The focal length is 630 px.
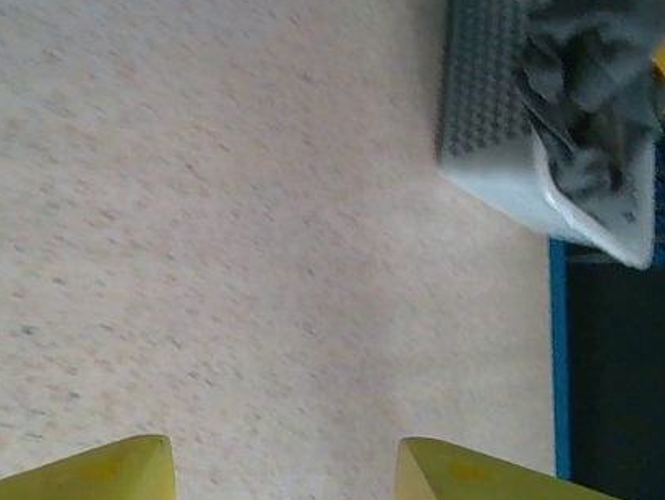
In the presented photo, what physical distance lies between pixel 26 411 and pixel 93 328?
0.047 meters

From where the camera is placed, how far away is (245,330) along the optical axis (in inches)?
14.51

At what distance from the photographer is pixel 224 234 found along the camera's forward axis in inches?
14.13

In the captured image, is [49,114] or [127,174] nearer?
[49,114]

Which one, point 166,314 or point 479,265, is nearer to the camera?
point 166,314

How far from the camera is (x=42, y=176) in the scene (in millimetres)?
277

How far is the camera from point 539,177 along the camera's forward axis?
451 mm

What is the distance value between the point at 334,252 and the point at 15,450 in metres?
0.236

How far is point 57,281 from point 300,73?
21.6cm

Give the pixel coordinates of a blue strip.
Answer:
(558, 367)

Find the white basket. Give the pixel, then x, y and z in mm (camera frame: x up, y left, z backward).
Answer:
[490,90], at (125, -123, -503)

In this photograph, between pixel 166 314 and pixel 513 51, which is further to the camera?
pixel 513 51

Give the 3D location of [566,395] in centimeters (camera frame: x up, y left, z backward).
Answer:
(-16.2, -26.0, -73.1)

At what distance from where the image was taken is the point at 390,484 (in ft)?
1.539

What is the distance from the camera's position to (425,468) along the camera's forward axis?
80 mm

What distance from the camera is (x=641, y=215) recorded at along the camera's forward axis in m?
0.610

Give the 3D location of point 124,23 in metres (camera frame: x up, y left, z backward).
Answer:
(0.116, 0.107, -0.313)

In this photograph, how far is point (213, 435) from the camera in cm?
34.6

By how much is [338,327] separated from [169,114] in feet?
0.604

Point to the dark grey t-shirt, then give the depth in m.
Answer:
(602,75), 0.418 m
